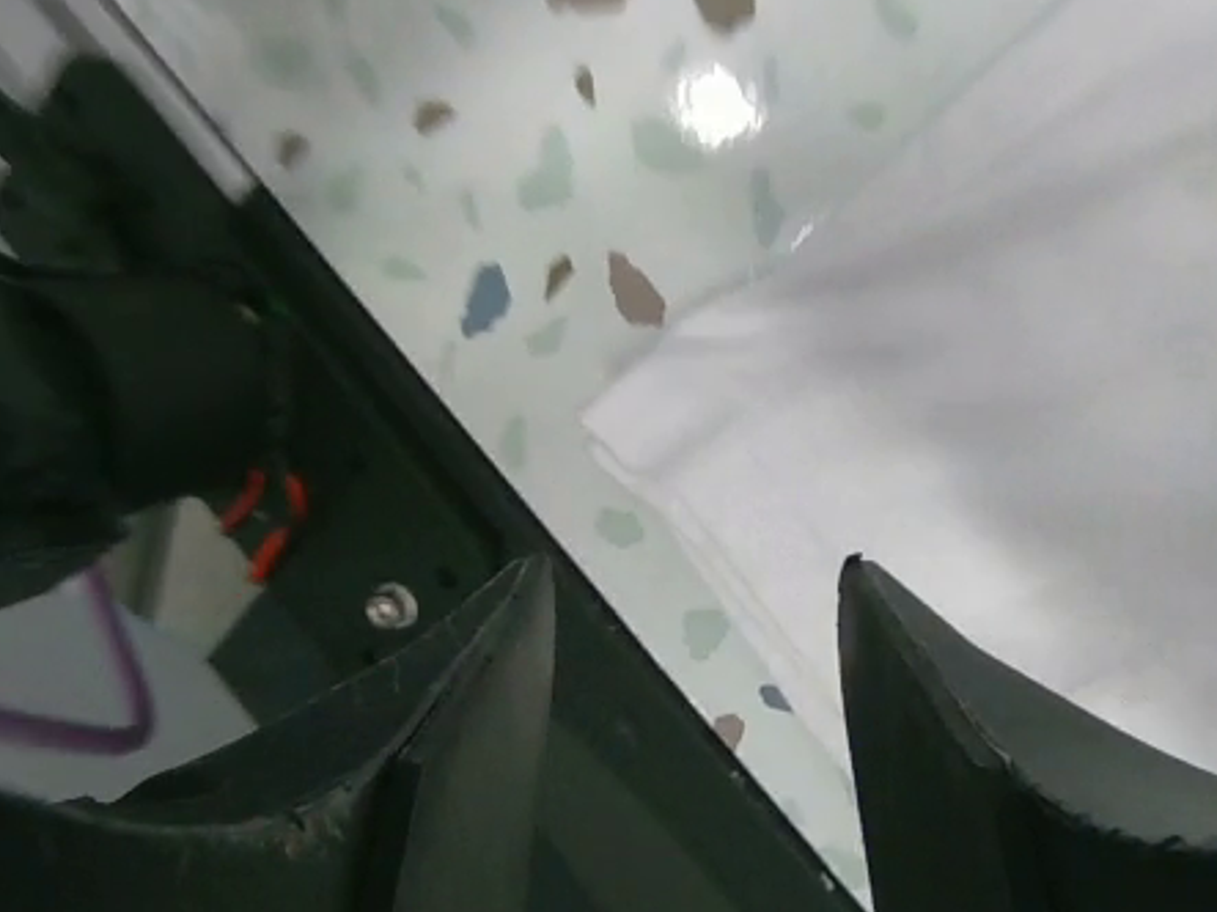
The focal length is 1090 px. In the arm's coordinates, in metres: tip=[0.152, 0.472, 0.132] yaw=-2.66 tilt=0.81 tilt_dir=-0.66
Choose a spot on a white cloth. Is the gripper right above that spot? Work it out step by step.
White cloth: pixel (1166, 369)
Spot straight below the gripper: (890, 464)
Gap right in the picture ≈ 0.058 m
Gap up in the picture ≈ 0.024 m
Picture right, in the arm's axes = (cos(yaw), sin(yaw)) = (cos(-2.66), sin(-2.66)) = (-0.886, -0.463)
Picture up, in the arm's axes = (-sin(yaw), cos(yaw)) = (0.463, -0.886)
Move = gap right * picture right + gap up * picture up = 0.058 * (-0.886, -0.463) + 0.024 * (0.463, -0.886) = (-0.040, -0.048) m
Goal = tip + move = (0.152, 0.472) + (-0.040, -0.048) = (0.112, 0.424) m
Distance to move = sqrt((-0.040)^2 + (-0.048)^2) = 0.062 m
Lined up (within 0.02 m)? 0.062 >= 0.02, so no
